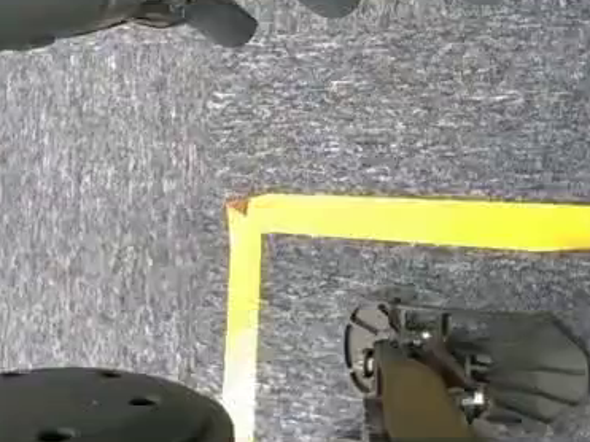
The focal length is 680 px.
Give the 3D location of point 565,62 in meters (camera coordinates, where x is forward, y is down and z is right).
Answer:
(0.589, -0.141, 0.242)

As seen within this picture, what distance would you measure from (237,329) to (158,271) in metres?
0.136

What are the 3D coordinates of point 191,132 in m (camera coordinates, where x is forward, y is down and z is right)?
(0.825, -0.108, -0.124)

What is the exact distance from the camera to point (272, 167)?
2.505 feet

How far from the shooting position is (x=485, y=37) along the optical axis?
2.053 ft

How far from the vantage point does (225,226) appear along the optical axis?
80.3cm

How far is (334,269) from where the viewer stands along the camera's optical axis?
727mm

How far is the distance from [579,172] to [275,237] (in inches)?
13.00

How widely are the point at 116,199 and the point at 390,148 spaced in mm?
391

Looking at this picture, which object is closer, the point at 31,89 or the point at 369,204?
the point at 369,204

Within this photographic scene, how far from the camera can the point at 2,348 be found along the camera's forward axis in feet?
3.372

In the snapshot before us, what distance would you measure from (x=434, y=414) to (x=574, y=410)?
0.954 feet

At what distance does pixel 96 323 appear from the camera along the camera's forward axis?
0.926 metres

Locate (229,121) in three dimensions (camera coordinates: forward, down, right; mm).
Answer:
(792, -117, -75)

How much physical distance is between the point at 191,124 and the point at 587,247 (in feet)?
1.539

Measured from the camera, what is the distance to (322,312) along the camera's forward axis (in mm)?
738

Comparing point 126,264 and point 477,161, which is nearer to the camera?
point 477,161

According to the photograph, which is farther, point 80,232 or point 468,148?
point 80,232

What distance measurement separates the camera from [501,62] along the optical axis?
0.619 metres

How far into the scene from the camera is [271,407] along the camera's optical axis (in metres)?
0.782

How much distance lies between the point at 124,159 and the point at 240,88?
0.661ft
